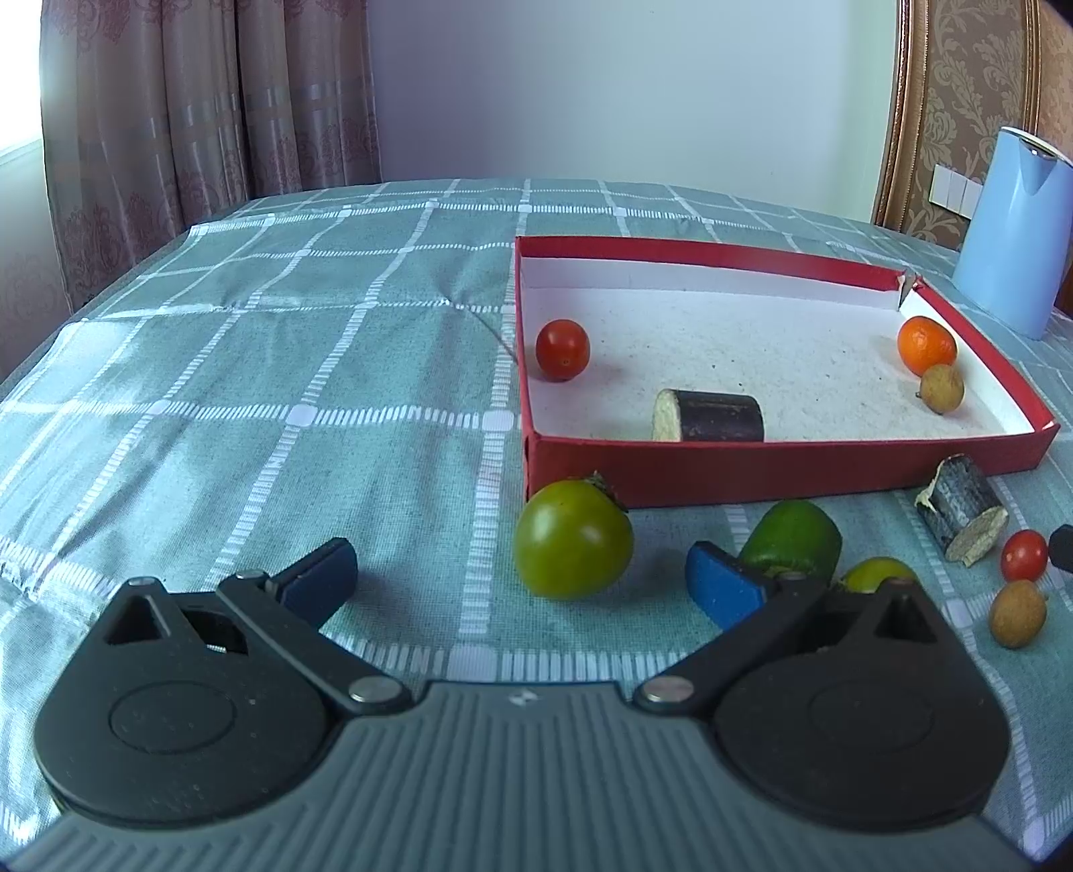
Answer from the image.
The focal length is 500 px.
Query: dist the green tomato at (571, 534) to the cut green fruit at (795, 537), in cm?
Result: 6.5
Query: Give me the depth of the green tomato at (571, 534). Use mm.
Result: 129
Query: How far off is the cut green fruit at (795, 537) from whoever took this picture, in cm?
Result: 12.5
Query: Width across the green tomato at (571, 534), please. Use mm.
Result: 33
